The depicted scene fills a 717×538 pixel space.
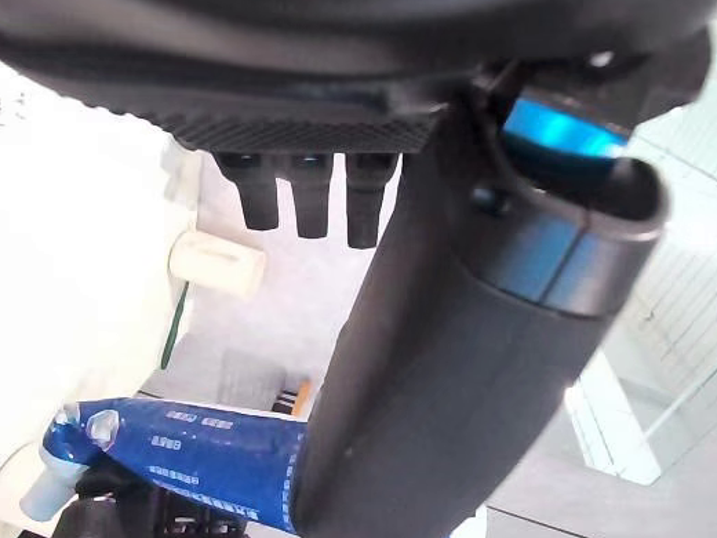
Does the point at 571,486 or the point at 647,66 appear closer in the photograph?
the point at 647,66

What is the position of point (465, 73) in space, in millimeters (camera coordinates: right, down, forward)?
(12, -22, 47)

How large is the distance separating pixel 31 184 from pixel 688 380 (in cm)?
95.5

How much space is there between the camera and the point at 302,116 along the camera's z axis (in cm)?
6.0

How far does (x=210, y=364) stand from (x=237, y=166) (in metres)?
0.78

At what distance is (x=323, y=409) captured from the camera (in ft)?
0.23

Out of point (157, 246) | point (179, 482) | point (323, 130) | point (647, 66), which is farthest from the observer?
point (157, 246)

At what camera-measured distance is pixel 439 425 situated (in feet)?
0.17

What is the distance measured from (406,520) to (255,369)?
31.37 inches

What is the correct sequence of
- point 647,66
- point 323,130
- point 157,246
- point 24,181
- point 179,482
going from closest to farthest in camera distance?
point 647,66 < point 323,130 < point 179,482 < point 24,181 < point 157,246

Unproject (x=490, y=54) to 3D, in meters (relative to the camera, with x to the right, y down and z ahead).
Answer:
(0.014, -0.023, 0.045)

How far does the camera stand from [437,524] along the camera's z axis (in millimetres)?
61

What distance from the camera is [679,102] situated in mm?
46

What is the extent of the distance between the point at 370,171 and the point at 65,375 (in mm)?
499

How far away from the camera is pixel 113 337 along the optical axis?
0.57 meters

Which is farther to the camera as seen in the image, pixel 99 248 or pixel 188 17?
pixel 99 248

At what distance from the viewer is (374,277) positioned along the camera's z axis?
0.06m

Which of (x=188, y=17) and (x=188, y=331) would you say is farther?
(x=188, y=331)

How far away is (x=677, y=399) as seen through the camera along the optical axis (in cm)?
73.3

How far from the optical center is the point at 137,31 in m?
0.05

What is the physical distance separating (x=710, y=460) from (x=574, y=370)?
95.1 centimetres

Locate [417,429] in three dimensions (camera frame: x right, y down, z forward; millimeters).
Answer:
(8, 21, 54)
